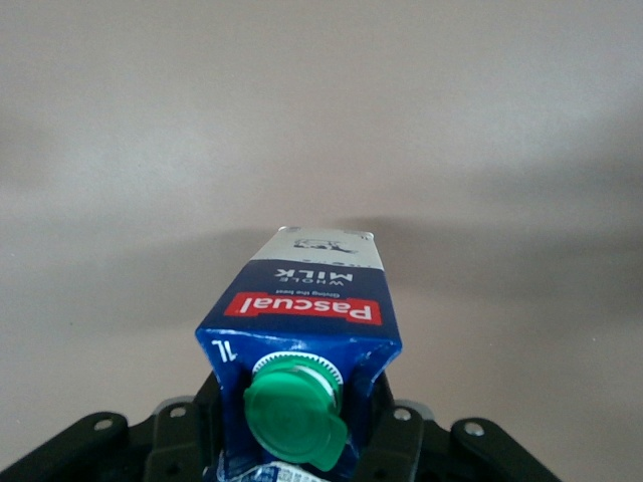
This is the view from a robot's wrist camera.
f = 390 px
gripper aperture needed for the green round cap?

1.3in

